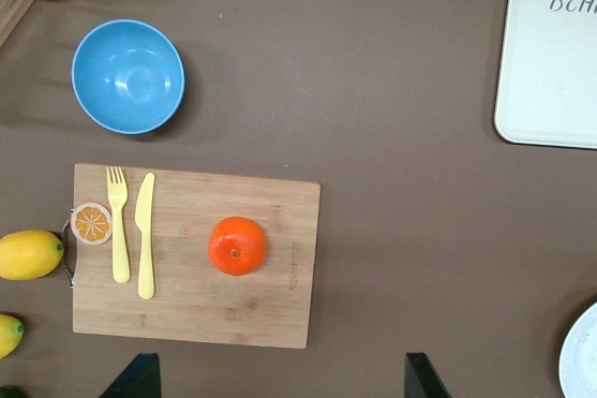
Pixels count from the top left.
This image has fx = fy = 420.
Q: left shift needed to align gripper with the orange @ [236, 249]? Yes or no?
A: Yes
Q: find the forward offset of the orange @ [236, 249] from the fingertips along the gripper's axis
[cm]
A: 34.7 centimeters
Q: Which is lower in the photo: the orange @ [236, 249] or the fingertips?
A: The fingertips
